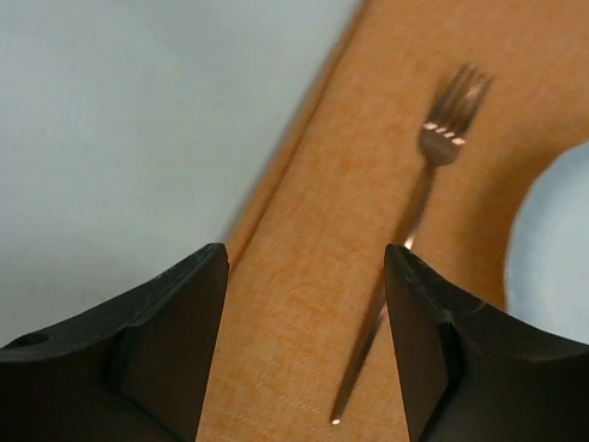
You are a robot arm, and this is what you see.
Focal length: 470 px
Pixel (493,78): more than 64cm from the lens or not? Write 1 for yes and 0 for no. 0
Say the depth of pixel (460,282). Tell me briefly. The range from the camera to pixel (460,282) is 26.5cm.
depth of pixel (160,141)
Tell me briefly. Looking through the camera, pixel (160,141) is about 25.5cm away.
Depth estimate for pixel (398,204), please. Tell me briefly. The photo places pixel (398,204) at a depth of 26.3cm.
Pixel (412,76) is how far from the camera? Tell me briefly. The distance from the camera to pixel (412,76) is 27.0cm.
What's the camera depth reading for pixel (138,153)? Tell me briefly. Pixel (138,153) appears at a camera distance of 25.3cm.
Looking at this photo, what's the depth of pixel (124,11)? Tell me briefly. In camera coordinates, pixel (124,11) has a depth of 26.1cm.
